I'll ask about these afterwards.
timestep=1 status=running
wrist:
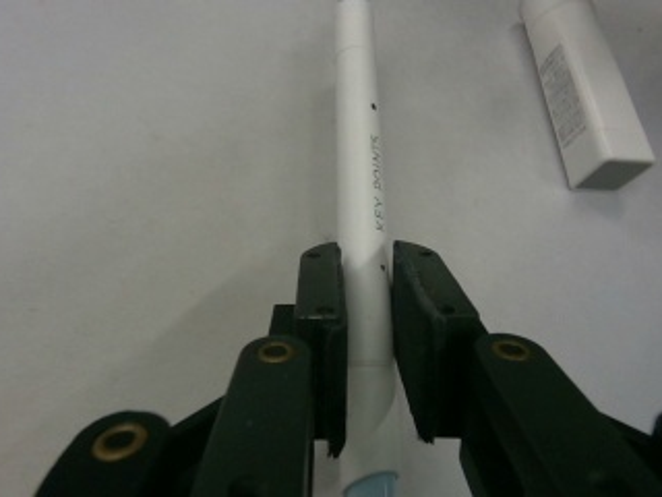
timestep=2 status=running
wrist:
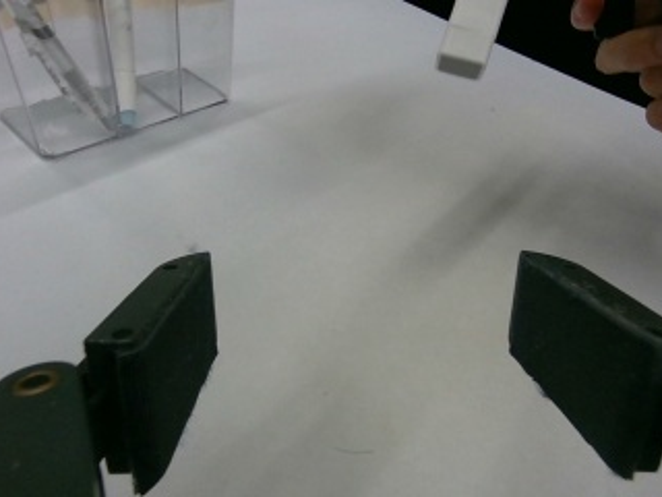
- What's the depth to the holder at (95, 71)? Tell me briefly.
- That's 22.4 cm.
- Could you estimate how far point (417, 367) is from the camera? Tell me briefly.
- The depth is 18.6 cm.
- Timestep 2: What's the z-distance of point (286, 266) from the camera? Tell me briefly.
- It's roughly 21.4 cm from the lens.
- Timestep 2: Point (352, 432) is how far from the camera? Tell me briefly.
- It's about 16.3 cm away.
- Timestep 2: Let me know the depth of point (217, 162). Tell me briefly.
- It's about 26.0 cm away.
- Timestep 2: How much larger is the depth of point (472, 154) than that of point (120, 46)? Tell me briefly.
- The gap is 9.4 cm.
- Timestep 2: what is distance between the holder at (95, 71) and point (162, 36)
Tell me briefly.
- Just about 4.1 cm.
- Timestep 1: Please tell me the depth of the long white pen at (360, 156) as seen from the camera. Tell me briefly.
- I'd say 10.0 cm.
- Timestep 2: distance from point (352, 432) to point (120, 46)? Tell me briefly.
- 21.3 cm
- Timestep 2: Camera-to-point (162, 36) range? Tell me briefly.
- 24.0 cm, roughly.
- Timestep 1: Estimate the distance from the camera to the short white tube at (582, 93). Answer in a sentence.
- The camera is 15.4 cm from the short white tube at (582, 93).
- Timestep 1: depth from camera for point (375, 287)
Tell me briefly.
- Estimated at 9.1 cm.
